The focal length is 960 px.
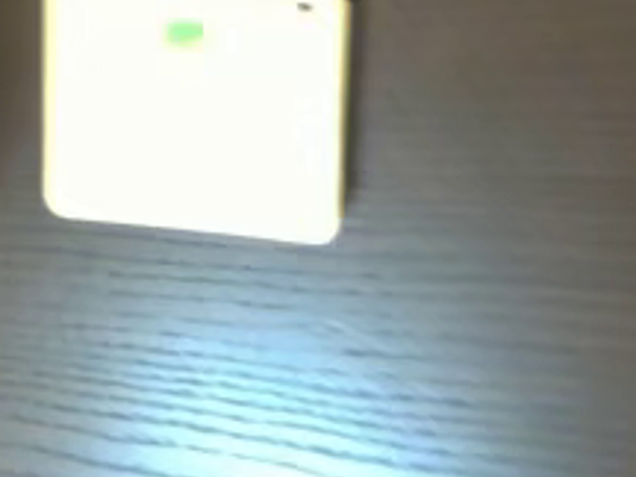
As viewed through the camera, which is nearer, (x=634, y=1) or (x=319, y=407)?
(x=634, y=1)

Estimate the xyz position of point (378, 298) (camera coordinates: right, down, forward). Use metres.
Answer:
(0.015, 0.015, 0.254)

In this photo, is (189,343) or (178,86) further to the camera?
(189,343)

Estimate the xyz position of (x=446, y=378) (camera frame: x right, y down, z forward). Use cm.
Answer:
(3.2, 3.5, 25.5)

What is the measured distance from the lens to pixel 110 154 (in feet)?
0.810

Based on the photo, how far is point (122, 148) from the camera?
0.246 meters

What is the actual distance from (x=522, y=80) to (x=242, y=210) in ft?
0.247

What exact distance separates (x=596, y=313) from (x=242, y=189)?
0.298 feet

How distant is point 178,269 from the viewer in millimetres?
262

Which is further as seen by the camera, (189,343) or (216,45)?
(189,343)

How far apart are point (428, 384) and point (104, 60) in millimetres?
118

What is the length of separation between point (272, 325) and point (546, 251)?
0.073m

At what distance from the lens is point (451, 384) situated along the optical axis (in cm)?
25.5

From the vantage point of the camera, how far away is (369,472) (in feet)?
0.868

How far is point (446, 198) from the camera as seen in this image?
0.246 metres

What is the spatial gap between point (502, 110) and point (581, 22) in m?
0.028

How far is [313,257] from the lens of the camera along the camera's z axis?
255 millimetres

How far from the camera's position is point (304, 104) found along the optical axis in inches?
9.20

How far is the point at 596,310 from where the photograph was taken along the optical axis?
0.804 ft

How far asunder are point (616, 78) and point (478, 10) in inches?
1.41

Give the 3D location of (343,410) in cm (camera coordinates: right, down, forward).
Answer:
(0.6, 4.5, 26.2)
